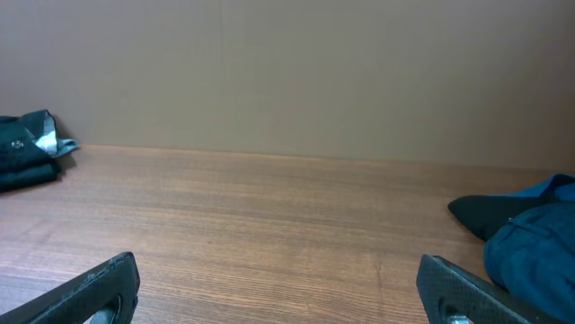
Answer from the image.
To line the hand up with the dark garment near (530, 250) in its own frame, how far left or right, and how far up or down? 9.8in to the right and 5.3in down
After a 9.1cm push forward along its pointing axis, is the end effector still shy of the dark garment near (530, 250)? yes
